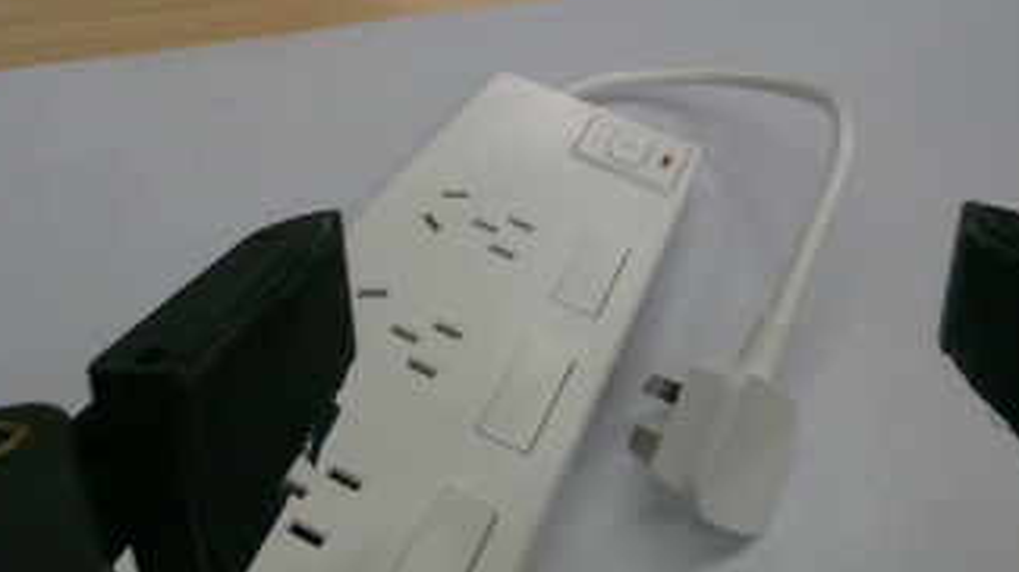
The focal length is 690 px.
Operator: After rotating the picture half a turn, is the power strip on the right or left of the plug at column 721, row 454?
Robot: right
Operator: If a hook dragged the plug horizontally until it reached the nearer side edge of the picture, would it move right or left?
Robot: right
